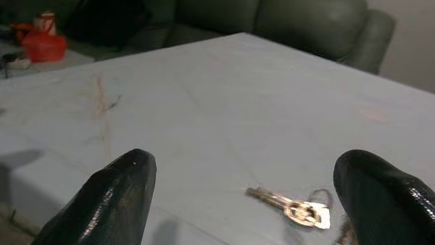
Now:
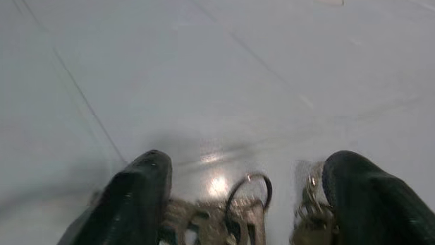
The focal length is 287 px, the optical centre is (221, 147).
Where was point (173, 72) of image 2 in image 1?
[293, 144]
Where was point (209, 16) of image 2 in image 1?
[307, 121]
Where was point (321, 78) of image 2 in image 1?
hidden
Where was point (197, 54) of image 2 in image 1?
[304, 138]
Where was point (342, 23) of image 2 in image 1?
[391, 132]
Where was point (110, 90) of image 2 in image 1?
[266, 147]
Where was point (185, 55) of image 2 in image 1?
[298, 137]
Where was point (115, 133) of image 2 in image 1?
[273, 163]
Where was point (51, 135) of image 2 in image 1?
[248, 160]
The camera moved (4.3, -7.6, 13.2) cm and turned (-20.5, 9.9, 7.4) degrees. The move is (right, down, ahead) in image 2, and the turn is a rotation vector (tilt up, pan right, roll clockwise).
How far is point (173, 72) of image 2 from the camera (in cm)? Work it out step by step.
In image 1: (293, 144)
Lens distortion: small
Without the rotation = (293, 144) rotated by (20.5, -9.9, -7.4) degrees = (237, 31)
Shift in x = 237 − 173 = 64 px
Pixels from centre = 237 − 221 = 16 px
Depth = (focal length × move right − pixels from centre × move ahead) ÷ shift = (287 × 4.3 − 16 × 13.2) ÷ 64 = (1234.1 − 211.2) ÷ 64 = 1022.9 ÷ 64 = 16.0 cm
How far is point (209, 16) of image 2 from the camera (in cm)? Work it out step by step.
In image 1: (307, 121)
Lens distortion: small
Without the rotation = (307, 121) rotated by (20.5, -9.9, -7.4) degrees = (250, 3)
Shift in x = 250 − 209 = 41 px
Pixels from centre = 250 − 221 = 29 px
Depth = (focal length × move right − pixels from centre × move ahead) ÷ shift = (287 × 4.3 − 29 × 13.2) ÷ 41 = (1234.1 − 382.8) ÷ 41 = 851.3 ÷ 41 = 20.8 cm
